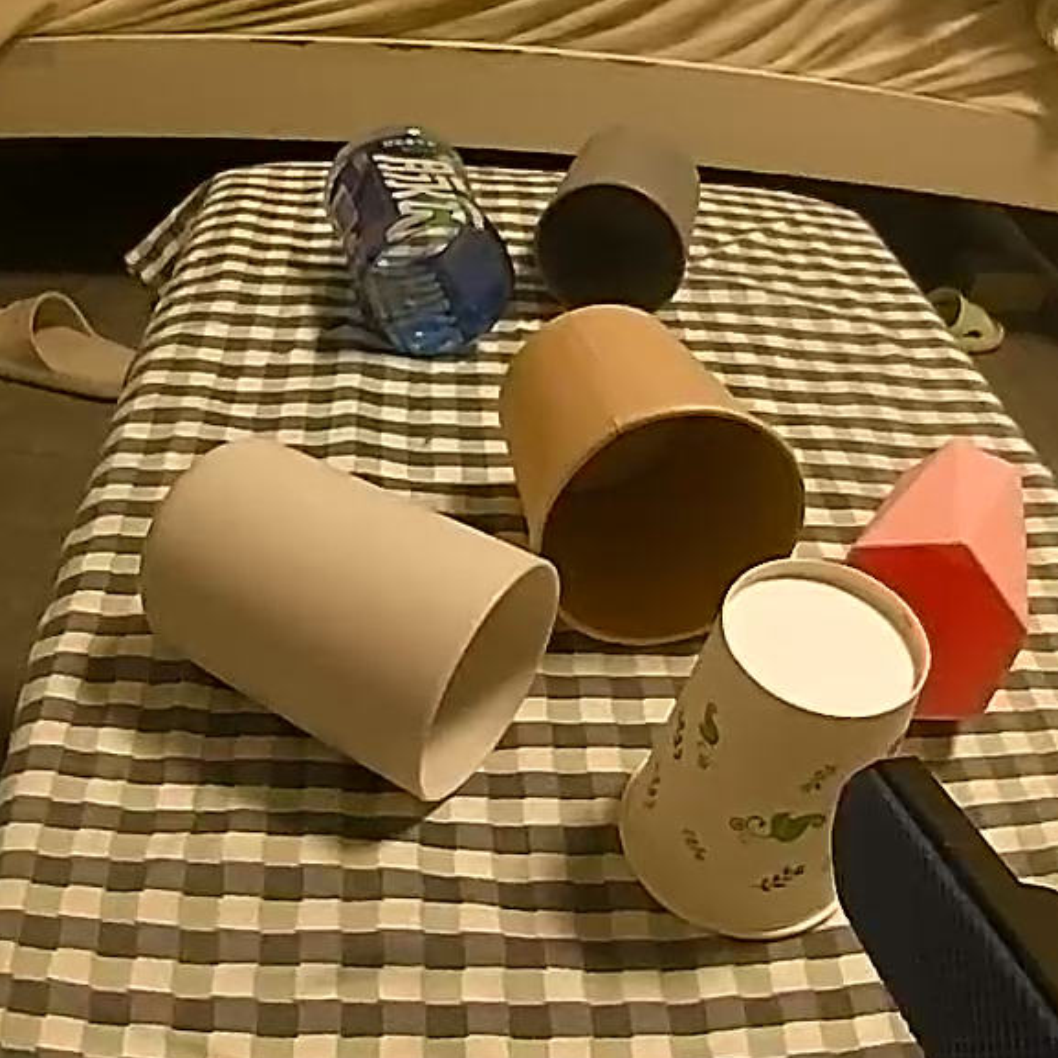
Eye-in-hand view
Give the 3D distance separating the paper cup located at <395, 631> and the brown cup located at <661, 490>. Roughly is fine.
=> 0.16 meters
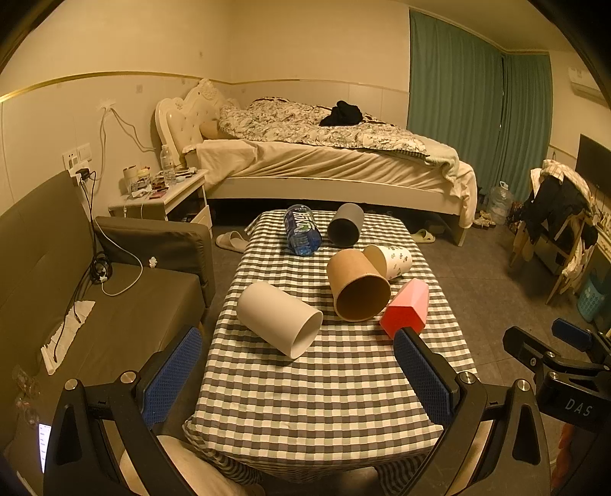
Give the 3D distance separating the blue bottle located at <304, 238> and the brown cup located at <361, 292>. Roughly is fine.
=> 0.16 meters
